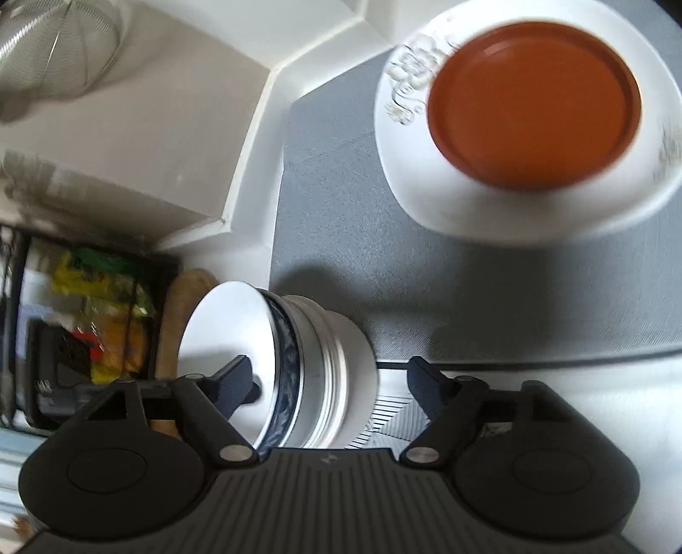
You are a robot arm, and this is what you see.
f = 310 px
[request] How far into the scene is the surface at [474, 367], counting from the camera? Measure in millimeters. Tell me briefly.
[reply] From the viewpoint of this photo, the surface at [474, 367] is 166 mm away.
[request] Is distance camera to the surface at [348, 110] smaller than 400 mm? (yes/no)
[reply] yes
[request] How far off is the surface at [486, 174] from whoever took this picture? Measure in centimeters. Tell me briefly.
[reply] In this image, the depth of the surface at [486, 174] is roughly 16.8 cm.
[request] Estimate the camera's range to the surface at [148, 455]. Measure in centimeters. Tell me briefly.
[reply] The surface at [148, 455] has a depth from the camera of 4.8 cm.
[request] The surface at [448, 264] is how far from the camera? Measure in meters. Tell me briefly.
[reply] From the viewpoint of this photo, the surface at [448, 264] is 0.192 m away.
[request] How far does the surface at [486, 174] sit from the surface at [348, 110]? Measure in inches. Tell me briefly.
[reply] As the crow flies, the surface at [348, 110] to the surface at [486, 174] is 7.1 in.
